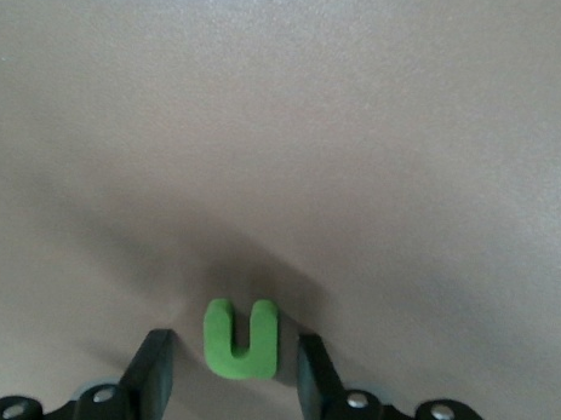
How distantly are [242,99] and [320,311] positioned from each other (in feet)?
0.234

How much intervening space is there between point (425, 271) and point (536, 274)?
0.034m

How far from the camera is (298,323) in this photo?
15.4 cm

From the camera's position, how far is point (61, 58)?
0.137 metres

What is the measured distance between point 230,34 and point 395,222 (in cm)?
7.5

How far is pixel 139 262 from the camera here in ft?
0.495

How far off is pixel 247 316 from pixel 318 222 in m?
0.039

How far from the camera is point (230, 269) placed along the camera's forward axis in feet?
0.494

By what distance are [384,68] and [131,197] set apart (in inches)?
3.40

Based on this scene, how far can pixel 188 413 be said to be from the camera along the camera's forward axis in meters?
0.163

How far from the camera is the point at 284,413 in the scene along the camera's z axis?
0.162 metres

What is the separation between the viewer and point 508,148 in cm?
14.0

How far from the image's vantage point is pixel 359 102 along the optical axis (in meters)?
0.137

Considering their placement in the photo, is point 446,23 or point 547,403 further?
point 547,403

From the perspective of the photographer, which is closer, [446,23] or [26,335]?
[446,23]

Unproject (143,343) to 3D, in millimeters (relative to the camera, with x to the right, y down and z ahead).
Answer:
(-43, 42, 148)

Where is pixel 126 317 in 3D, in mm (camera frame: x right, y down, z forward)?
(-51, 36, 155)

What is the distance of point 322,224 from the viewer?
0.146 metres

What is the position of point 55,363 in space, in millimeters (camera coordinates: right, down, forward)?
(-77, 53, 160)

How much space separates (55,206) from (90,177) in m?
0.015

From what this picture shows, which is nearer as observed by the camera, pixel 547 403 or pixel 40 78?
pixel 40 78
